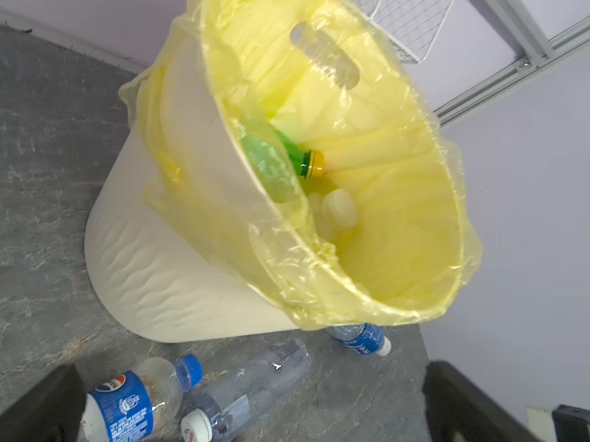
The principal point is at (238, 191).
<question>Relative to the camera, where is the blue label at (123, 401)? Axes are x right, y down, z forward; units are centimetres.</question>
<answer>[-10.8, 17.4, 30.2]</answer>
